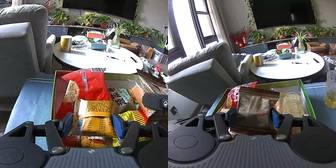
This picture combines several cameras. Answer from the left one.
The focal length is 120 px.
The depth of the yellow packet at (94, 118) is 14 cm.
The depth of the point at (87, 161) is 5 cm.
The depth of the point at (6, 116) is 77 cm.
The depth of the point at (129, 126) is 9 cm.
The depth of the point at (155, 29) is 249 cm.
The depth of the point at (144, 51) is 236 cm.
